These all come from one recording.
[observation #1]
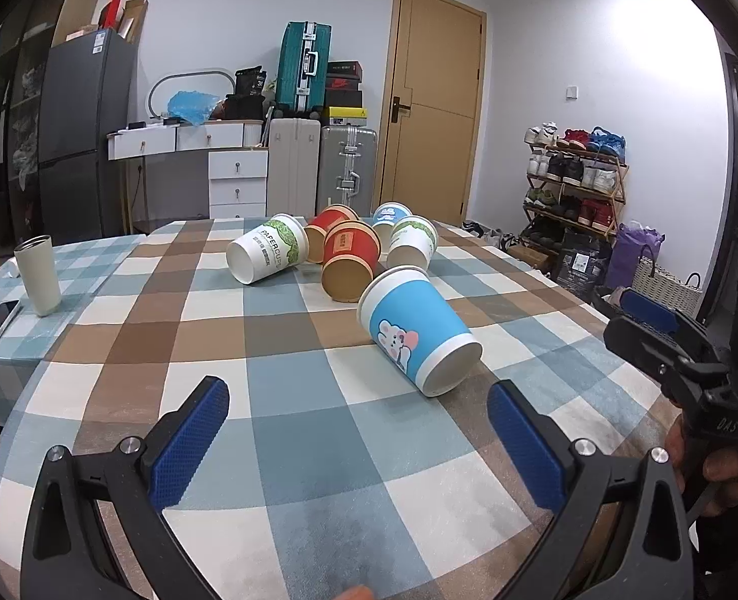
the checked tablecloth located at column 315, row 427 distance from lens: 20.1 centimeters
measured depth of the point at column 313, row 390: 23.3 centimeters
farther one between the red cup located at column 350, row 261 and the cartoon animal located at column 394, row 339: the red cup
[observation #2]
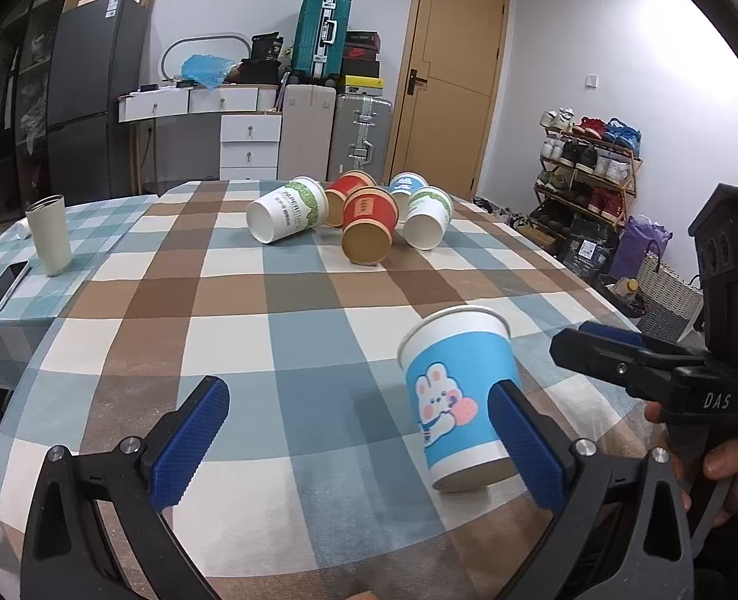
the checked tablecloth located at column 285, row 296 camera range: 29.7 centimeters
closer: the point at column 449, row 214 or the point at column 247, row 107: the point at column 449, row 214
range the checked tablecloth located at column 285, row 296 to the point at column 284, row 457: 17.1 centimeters
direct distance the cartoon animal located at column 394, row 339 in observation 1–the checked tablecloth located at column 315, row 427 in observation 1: 9.1 centimeters
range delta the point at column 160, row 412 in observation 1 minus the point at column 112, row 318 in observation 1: -9.6 centimeters
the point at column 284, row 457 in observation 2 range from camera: 16.0 centimeters
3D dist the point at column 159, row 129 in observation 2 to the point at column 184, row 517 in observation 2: 257.9 centimeters
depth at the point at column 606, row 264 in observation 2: 143.5 centimeters
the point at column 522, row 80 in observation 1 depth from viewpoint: 209.7 centimeters
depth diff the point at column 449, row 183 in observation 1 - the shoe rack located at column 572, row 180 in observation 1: 112.5 centimeters
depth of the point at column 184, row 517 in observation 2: 11.1 centimeters
